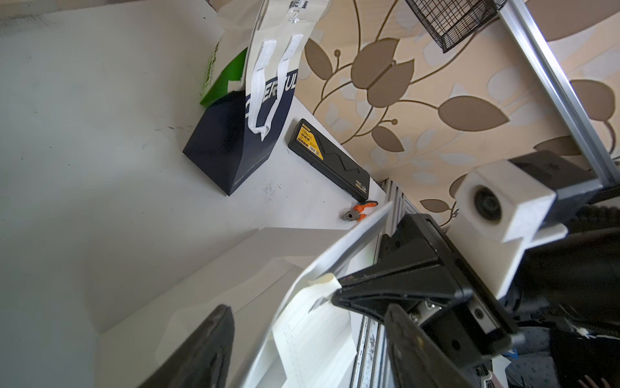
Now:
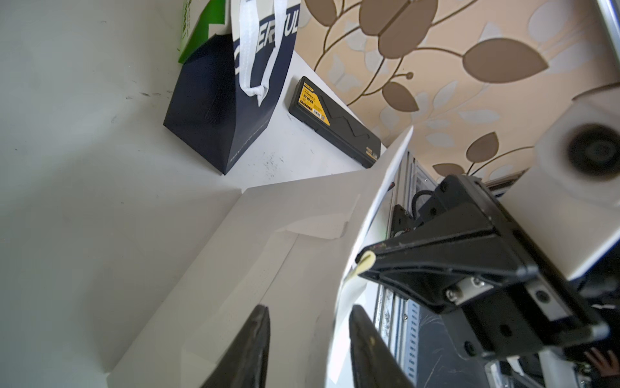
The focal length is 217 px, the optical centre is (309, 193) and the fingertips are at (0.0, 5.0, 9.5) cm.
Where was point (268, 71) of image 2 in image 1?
[271, 116]
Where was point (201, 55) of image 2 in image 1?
[220, 102]
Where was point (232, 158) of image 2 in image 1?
[236, 182]
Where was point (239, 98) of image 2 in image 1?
[246, 136]
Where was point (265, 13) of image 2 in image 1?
[271, 76]
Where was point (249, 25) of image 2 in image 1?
[258, 85]
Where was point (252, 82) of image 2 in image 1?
[258, 123]
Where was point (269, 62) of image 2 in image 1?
[272, 109]
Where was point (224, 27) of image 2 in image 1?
[240, 86]
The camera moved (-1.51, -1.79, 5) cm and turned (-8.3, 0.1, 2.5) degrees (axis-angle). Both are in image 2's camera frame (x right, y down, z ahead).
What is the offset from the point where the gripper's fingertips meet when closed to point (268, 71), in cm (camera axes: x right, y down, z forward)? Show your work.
Match in image 1: (271, 116)
Lens distortion: small
Without the rotation = (271, 116) rotated by (8.3, -0.1, -2.5) degrees = (264, 80)
Disparity in y = 80 - 71 = 9 px, too small to triangulate
Depth by eye ~ 24.1 cm
Right of the camera ~ -4.5 cm
Down from the camera ~ -12.6 cm
From the fingertips = (right, down, depth) - fingertips = (-4.5, -12.6, 24.1) - (0.0, 5.0, 9.5) = (-4.5, -17.6, 14.6) cm
Is that point where the fingertips would close? no
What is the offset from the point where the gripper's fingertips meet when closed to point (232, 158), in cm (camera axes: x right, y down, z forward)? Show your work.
Match in image 1: (236, 182)
Lens distortion: small
Without the rotation = (236, 182) rotated by (8.3, -0.1, -2.5) degrees = (233, 153)
Disparity in y = 153 - 158 = -5 px, too small to triangulate
Depth by eye ~ 29.5 cm
Right of the camera ~ -10.4 cm
Down from the camera ~ -4.5 cm
From the fingertips = (right, down, depth) - fingertips = (-10.4, -4.5, 29.5) - (0.0, 5.0, 9.5) = (-10.4, -9.5, 20.0) cm
Is that point where the fingertips would close? no
